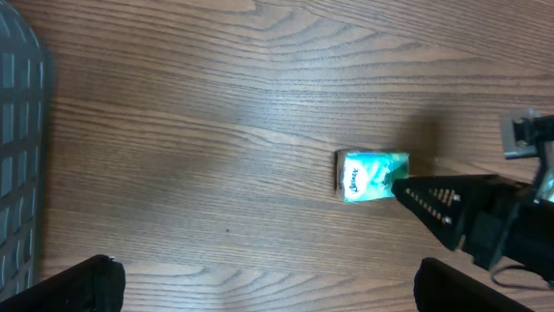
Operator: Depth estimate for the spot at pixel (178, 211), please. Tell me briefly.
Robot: Roughly 13.0 in from the viewpoint.
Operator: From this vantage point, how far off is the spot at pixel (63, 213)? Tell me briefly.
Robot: 12.1 in.
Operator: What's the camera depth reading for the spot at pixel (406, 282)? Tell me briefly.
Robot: About 15.8 in.
